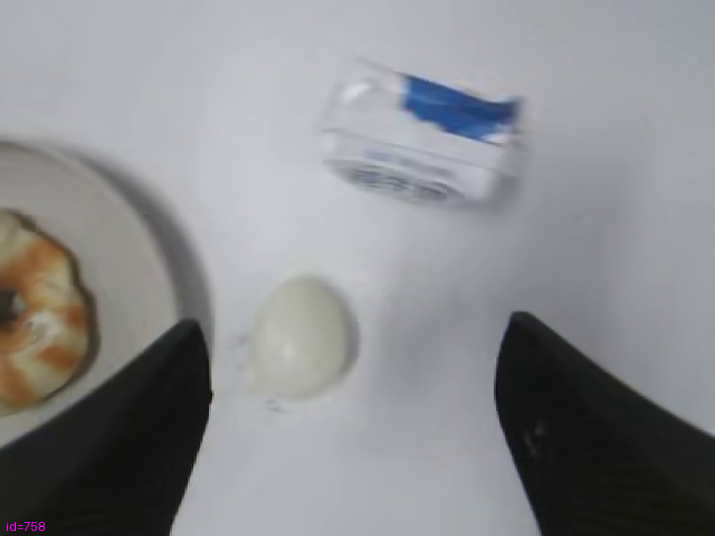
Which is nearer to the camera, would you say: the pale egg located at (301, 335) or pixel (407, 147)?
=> Pixel (407, 147).
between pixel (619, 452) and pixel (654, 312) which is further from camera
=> Pixel (654, 312).
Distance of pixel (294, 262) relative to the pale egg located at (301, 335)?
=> Around 4.8cm.
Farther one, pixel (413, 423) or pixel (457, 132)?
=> Pixel (413, 423).
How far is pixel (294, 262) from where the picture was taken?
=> Around 29.0cm.
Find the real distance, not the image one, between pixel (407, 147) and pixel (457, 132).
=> Around 1.7cm.
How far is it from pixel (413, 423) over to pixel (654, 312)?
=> Around 13.3cm.
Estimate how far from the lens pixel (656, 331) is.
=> Around 27.3cm.
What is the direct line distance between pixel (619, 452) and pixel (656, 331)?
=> Around 23.2cm.
